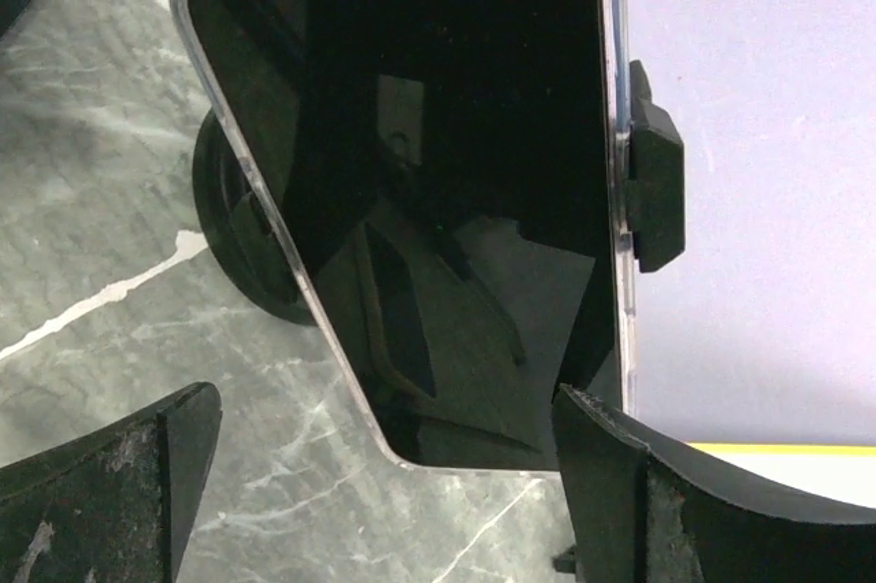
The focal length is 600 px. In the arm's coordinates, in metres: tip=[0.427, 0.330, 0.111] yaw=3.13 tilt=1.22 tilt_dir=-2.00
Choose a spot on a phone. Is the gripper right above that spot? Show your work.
Phone: pixel (414, 167)
Spot straight below the gripper: (182, 405)
Gap right in the picture ~ -0.024 m (measured in the arm's xy plane; from this camera angle, the point appears right of the landing spot)
Gap up in the picture ~ 0.045 m
Picture right, in the arm's axes = (cos(yaw), sin(yaw)) = (cos(3.13), sin(3.13)) = (-1.000, 0.012)
Picture up, in the arm's axes = (-sin(yaw), cos(yaw)) = (-0.012, -1.000)
Move = gap right * picture right + gap up * picture up = -0.024 * (-1.000, 0.012) + 0.045 * (-0.012, -1.000) = (0.023, -0.045) m
Target = tip + move = (0.427, 0.330) + (0.023, -0.045) = (0.450, 0.285) m
Distance to move = sqrt(0.023**2 + (-0.045)**2) = 0.051 m
Lined up (within 0.02 m)? 0.051 >= 0.02, so no
